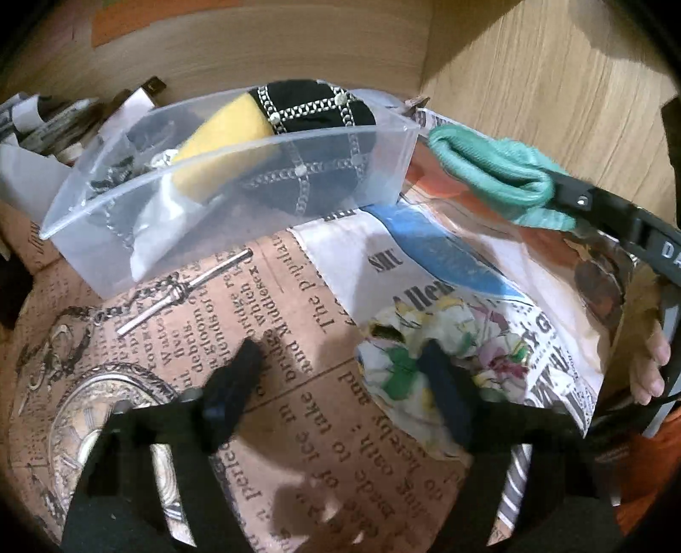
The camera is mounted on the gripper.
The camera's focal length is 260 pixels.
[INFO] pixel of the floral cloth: column 447, row 339
